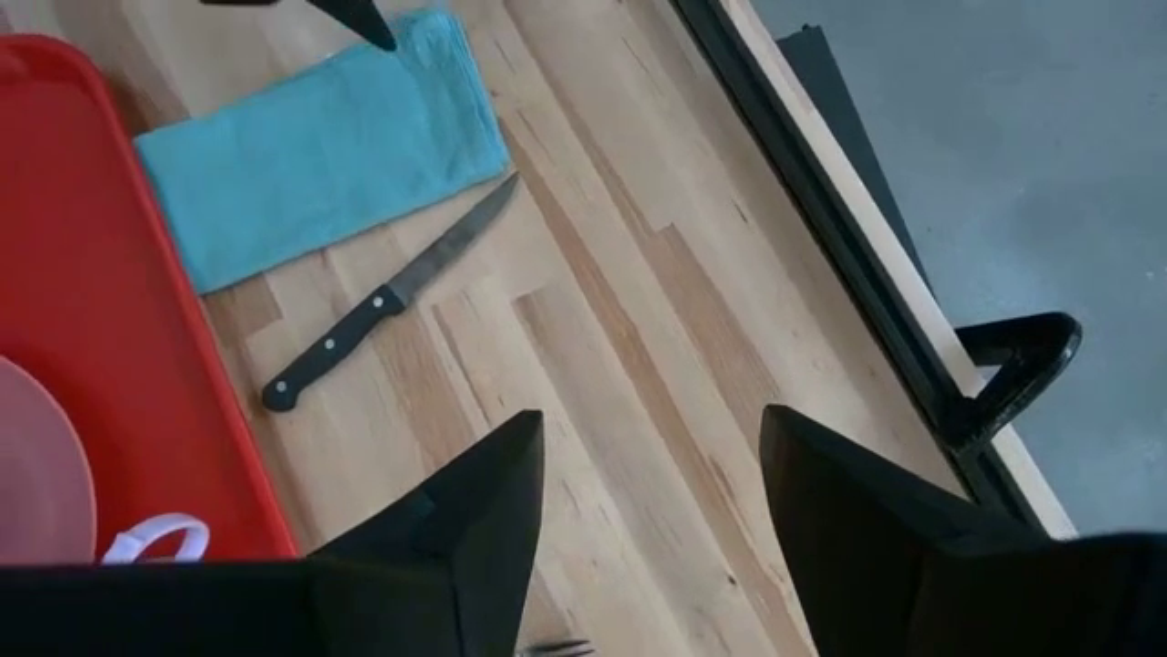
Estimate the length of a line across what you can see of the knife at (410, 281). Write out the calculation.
Real size ≈ 20.5 cm
Opposite edges: (266, 407), (515, 190)
Apparent size = √((515 - 266)² + (407 - 190)²) = 330 px
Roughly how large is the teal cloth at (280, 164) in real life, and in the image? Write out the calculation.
Real size ≈ 22.4 cm
Opposite edges: (165, 212), (482, 83)
Apparent size = √((482 - 165)² + (212 - 83)²) = 342 px
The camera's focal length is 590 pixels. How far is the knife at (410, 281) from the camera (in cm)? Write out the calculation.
Depth = focal length · real size / apparent size = 590 · 20.5 / 330 = 36.7 cm
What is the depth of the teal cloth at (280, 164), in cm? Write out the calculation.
Depth = focal length · real size / apparent size = 590 · 22.4 / 342 = 38.6 cm
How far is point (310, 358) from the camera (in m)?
0.363
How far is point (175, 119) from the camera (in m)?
0.399
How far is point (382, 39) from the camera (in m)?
0.349
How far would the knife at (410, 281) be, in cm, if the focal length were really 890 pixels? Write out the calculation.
Depth = focal length · real size / apparent size = 890 · 20.5 / 330 = 55.3 cm
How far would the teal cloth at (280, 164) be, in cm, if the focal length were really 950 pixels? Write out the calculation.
Depth = focal length · real size / apparent size = 950 · 22.4 / 342 = 62.2 cm
